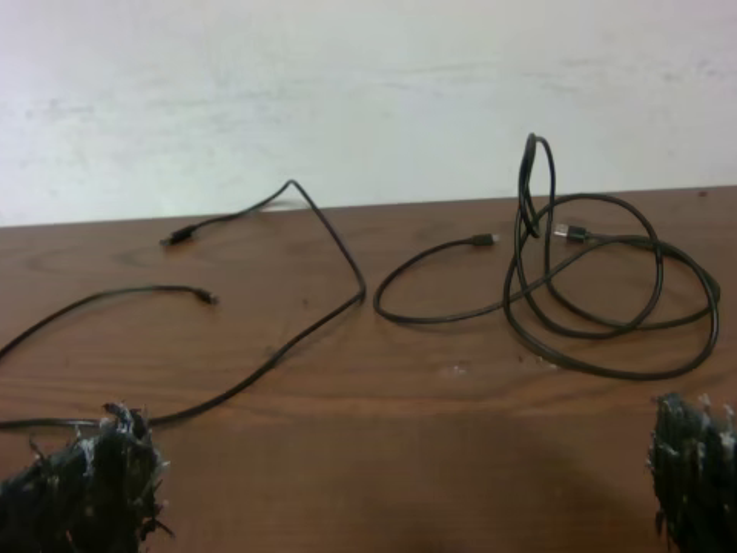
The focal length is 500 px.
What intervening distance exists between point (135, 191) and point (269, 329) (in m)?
0.335

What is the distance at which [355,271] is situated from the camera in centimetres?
47.6

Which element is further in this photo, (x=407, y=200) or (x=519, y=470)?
(x=407, y=200)

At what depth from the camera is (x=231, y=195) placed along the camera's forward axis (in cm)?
62.5

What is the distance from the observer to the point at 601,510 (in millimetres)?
249

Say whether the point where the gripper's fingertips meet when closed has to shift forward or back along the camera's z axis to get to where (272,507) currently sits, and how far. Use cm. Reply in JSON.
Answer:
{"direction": "forward", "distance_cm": 18.1}

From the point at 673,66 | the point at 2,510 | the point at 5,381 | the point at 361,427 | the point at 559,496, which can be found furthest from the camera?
the point at 673,66

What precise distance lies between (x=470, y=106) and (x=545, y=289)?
238mm

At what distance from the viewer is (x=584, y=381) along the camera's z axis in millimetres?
324

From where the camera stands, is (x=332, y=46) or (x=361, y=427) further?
(x=332, y=46)

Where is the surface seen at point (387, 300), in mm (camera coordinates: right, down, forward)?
(17, 20, 431)

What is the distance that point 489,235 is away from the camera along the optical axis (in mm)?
497

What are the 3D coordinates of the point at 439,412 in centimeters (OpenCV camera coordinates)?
(4.6, 8.7, 31.8)

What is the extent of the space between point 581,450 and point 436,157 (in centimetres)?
38.3

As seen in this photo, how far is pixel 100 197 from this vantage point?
2.101 feet

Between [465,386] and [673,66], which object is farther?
[673,66]

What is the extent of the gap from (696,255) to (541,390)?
0.773ft

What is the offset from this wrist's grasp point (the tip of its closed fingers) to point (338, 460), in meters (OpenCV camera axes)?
(-0.022, 0.074, 0.202)

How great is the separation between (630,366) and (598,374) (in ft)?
0.083

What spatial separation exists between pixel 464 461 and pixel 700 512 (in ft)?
0.732

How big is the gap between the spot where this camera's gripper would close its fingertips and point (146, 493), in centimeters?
4.7

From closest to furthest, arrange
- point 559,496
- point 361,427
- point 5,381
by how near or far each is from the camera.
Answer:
1. point 559,496
2. point 361,427
3. point 5,381

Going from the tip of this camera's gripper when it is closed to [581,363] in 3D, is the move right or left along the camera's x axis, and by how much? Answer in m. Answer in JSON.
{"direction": "right", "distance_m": 0.142}

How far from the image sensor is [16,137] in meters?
0.608

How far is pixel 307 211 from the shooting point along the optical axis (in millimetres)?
614

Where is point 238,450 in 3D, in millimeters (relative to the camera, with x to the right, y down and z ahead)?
(-80, 108, 312)

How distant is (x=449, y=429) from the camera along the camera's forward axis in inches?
12.01
